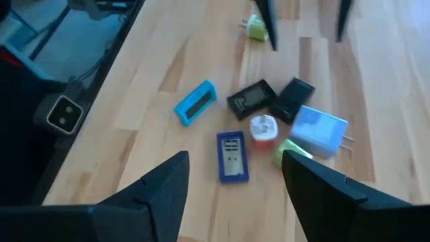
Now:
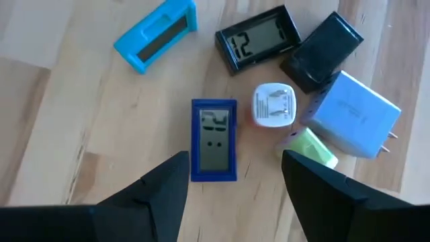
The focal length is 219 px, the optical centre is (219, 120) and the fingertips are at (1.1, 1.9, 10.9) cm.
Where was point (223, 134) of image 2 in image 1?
[237, 152]
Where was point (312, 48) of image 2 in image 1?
[283, 97]
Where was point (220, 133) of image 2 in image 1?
[235, 151]
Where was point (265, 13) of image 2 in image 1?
[254, 84]
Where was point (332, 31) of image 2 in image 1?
[294, 87]
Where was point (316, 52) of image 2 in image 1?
[286, 98]
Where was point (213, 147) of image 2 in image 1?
[232, 160]
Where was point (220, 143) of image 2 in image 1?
[236, 157]
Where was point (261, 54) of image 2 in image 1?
[254, 105]
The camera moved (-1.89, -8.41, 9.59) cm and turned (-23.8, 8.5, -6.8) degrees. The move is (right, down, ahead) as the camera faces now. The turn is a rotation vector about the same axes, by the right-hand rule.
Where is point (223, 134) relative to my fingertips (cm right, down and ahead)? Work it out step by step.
In image 1: (237, 152)
Lens distortion: small
Corrected for the turn = (237, 152) rotated by (23.8, -8.5, 6.8) degrees = (206, 59)
Disparity in y = 59 - 134 = -75 px
Pixels from centre = 59 - 120 = -61 px
Depth = (focal length * move down - pixels from centre * move ahead) / disparity = (219 * (-8.41) - (-61) * 9.59) / (-75) = (-1841.79 - (-584.99)) / (-75) = -1256.8 / (-75) = 16.8 cm
Right of the camera = (x - centre x) * depth / focal length = (223 - 219) * 16.8 / 219 = 0.3 cm
Down from the camera = (y - centre y) * depth / focal length = (134 - 120) * 16.8 / 219 = 1.1 cm
Offset = (right, down, depth) - fingertips = (0.3, 1.1, 16.8) - (1.1, 1.9, 10.9) = (-0.8, -0.8, 5.9) cm
Is that point where the fingertips would close? no
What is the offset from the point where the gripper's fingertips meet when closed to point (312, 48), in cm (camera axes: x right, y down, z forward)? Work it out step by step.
In image 1: (283, 97)
Lens distortion: small
Corrected for the turn = (283, 97) rotated by (23.8, -8.5, 6.8) degrees = (263, 5)
Disparity in x = 263 - 312 = -49 px
Pixels from centre = 263 - 219 = 44 px
Depth = (focal length * move right - pixels from centre * move ahead) / disparity = (219 * (-1.89) - 44 * 9.59) / (-49) = (-413.91 - 421.96) / (-49) = -835.87 / (-49) = 17.1 cm
Right of the camera = (x - centre x) * depth / focal length = (312 - 219) * 17.1 / 219 = 7.3 cm
Down from the camera = (y - centre y) * depth / focal length = (48 - 120) * 17.1 / 219 = -5.6 cm
Offset = (right, down, depth) - fingertips = (7.3, -5.6, 17.1) - (1.1, 1.9, 10.9) = (6.2, -7.5, 6.2) cm
Is that point where the fingertips would close? no
